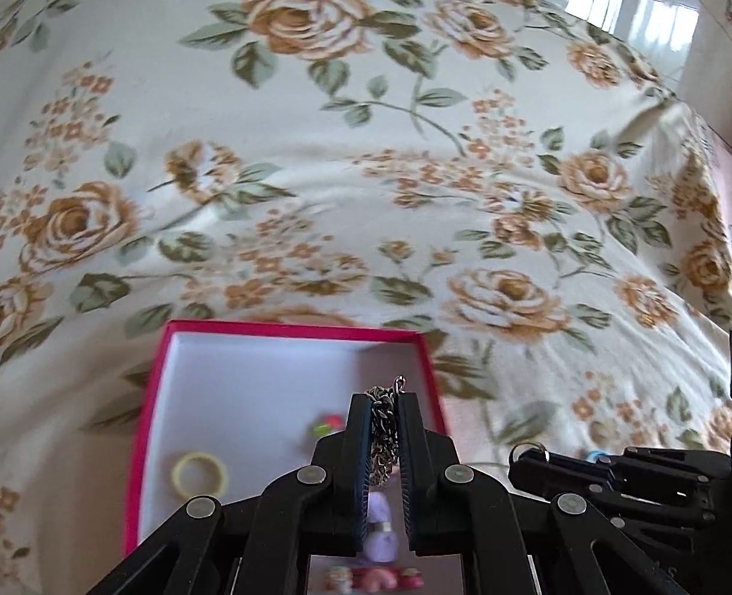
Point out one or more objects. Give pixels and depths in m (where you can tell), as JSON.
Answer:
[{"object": "bedspread", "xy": [378, 174], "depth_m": 0.506}, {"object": "yellow ring", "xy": [199, 473]}, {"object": "silver chain", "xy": [384, 433]}, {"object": "red box", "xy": [154, 380], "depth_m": 0.225}]

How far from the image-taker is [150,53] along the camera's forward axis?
0.31 metres

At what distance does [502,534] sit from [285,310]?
0.31 m

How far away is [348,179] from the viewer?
0.49 m

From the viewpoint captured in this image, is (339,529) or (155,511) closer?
(339,529)

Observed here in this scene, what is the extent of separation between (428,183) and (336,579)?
1.636ft

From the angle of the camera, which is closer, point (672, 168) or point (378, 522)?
point (378, 522)

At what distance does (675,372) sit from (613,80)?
1.946 ft

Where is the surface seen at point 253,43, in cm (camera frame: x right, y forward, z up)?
(-14.6, 36.2, 32.1)

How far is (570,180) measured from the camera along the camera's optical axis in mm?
567

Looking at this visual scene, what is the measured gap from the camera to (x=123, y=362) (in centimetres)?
26.2

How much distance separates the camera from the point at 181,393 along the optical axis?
24.8 centimetres

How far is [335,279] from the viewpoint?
379 mm

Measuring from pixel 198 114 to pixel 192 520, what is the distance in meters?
0.45

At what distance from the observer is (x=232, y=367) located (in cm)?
27.3

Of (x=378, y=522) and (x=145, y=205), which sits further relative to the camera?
(x=145, y=205)

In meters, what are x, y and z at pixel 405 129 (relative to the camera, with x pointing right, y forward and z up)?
(0.054, 0.480, 0.241)

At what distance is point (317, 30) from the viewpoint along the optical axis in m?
0.38
